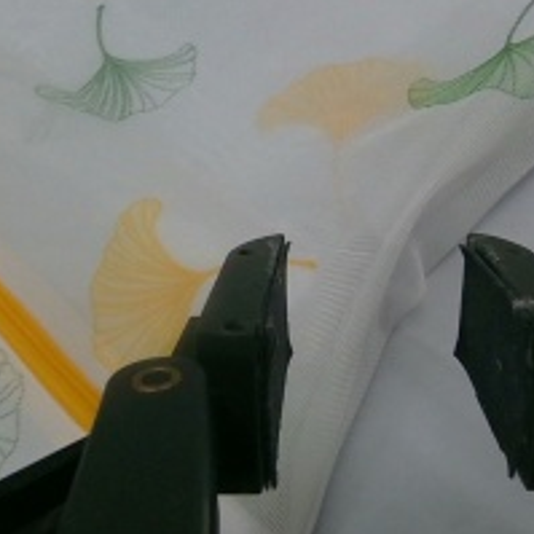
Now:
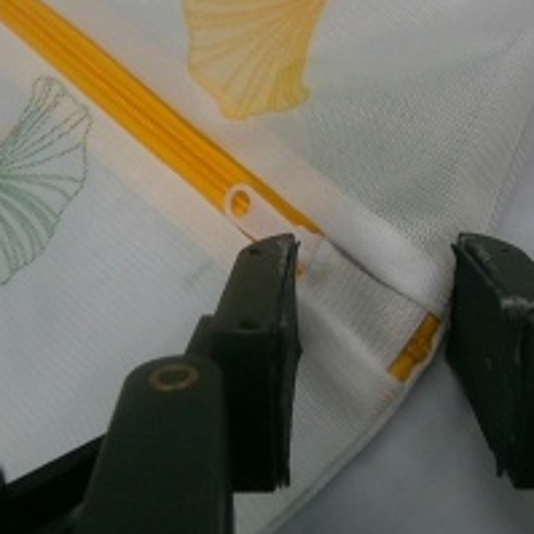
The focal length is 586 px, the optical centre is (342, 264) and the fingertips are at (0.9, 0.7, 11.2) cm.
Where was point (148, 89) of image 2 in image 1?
[70, 359]
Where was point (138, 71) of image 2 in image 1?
[63, 342]
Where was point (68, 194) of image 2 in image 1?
[4, 453]
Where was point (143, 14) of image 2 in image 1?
[70, 290]
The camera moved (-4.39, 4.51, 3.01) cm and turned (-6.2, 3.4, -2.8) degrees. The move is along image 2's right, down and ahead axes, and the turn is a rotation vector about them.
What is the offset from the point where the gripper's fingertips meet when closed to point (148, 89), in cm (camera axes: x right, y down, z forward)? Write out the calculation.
Same point in image 1: (70, 359)
Lens distortion: small
Without the rotation = (70, 359) rotated by (6.2, -3.4, 2.8) degrees = (27, 282)
Parallax in y = 282 - 89 = 193 px
Pixels from centre = 282 - 264 = 18 px
Depth = (focal length * move down - pixels from centre * move ahead) / parallax = (586 * 4.51 - 18 * 3.01) / 193 = (2642.86 - 54.18) / 193 = 2588.68 / 193 = 13.4 cm
Right of the camera = (x - centre x) * depth / focal length = (148 - 342) * 13.4 / 586 = -4.4 cm
Down from the camera = (y - centre y) * depth / focal length = (89 - 264) * 13.4 / 586 = -4.0 cm
Offset = (right, down, depth) - fingertips = (-4.4, -4.0, 13.4) - (0.9, 0.7, 11.2) = (-5.3, -4.7, 2.2) cm
Between the fingers? no
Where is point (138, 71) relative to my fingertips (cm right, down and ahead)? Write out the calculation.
Same point in image 1: (63, 342)
Lens distortion: small
Without the rotation = (63, 342) rotated by (6.2, -3.4, 2.8) degrees = (19, 265)
Parallax in y = 265 - 71 = 194 px
Pixels from centre = 265 - 264 = 1 px
Depth = (focal length * move down - pixels from centre * move ahead) / parallax = (586 * 4.51 - 1 * 3.01) / 194 = (2642.86 - 3.01) / 194 = 2639.85 / 194 = 13.6 cm
Right of the camera = (x - centre x) * depth / focal length = (138 - 342) * 13.6 / 586 = -4.7 cm
Down from the camera = (y - centre y) * depth / focal length = (71 - 264) * 13.6 / 586 = -4.5 cm
Offset = (right, down, depth) - fingertips = (-4.7, -4.5, 13.6) - (0.9, 0.7, 11.2) = (-5.6, -5.2, 2.4) cm
Between the fingers? no
